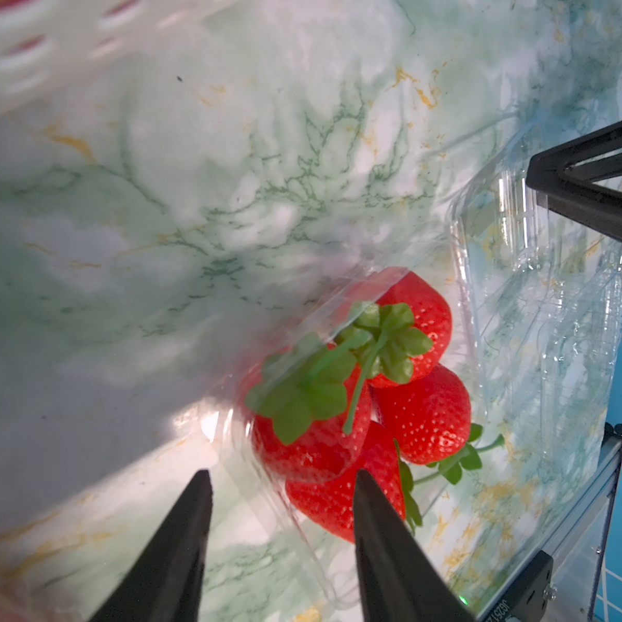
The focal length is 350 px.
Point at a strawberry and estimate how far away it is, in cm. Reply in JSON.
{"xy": [423, 407], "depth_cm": 13.3}
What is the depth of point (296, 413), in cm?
10.4
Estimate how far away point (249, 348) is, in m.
0.119
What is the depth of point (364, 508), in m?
0.081
